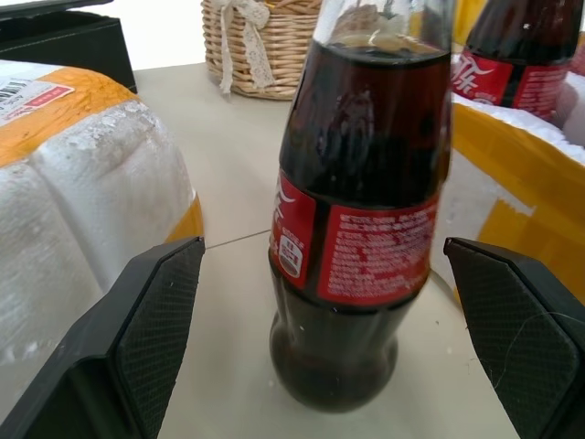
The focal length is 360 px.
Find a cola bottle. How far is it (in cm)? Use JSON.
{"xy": [364, 153], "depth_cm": 8.5}
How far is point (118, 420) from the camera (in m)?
0.061
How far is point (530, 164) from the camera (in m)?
0.132
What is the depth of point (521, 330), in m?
0.069
